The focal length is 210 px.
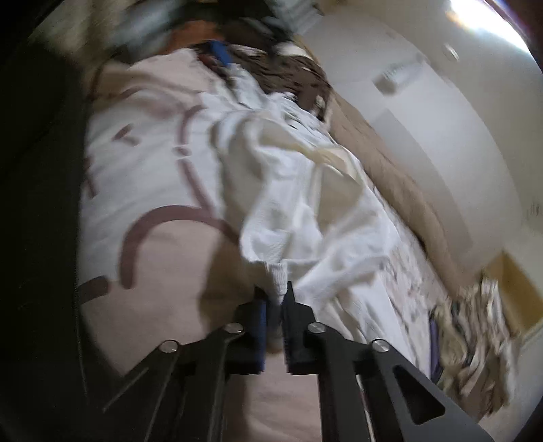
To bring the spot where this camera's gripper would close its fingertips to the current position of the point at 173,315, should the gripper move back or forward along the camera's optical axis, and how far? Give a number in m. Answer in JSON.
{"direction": "back", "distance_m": 0.036}

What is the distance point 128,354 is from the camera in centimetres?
6.7

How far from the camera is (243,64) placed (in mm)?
443

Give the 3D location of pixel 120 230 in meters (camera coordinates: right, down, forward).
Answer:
(-0.088, -0.002, 0.097)

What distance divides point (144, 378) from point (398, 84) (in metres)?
1.46

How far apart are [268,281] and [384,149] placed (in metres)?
1.21

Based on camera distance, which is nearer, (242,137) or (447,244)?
(242,137)

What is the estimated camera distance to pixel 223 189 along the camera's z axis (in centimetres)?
16.9

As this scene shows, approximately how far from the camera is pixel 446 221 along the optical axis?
1.07 m

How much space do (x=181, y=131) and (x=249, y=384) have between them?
0.22 meters

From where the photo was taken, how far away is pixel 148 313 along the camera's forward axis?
0.284 feet

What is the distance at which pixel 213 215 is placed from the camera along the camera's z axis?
0.485ft

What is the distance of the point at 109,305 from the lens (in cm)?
7.4

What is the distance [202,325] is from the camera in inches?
3.91

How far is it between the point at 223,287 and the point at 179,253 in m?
0.03

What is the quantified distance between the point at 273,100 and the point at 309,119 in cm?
22.4

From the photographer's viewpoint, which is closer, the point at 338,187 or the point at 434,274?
the point at 338,187

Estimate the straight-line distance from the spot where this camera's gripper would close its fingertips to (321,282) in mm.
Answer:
30

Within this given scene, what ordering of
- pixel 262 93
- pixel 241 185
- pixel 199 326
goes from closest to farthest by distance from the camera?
1. pixel 199 326
2. pixel 241 185
3. pixel 262 93

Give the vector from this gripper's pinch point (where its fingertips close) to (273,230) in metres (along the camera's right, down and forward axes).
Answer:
(-0.001, -0.038, 0.011)

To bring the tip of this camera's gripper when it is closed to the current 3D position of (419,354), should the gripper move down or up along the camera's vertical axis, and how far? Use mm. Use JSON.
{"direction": "down", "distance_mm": 162}

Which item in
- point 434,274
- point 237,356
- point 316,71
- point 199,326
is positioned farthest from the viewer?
point 434,274

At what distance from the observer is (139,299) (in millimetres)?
88

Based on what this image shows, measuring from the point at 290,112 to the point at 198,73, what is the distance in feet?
1.03

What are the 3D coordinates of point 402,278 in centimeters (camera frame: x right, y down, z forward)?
(29.0, 10.2, 40.0)

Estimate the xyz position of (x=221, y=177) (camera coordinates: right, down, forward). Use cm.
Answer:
(-4.5, -4.9, 17.4)

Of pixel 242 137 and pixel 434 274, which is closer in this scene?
pixel 242 137
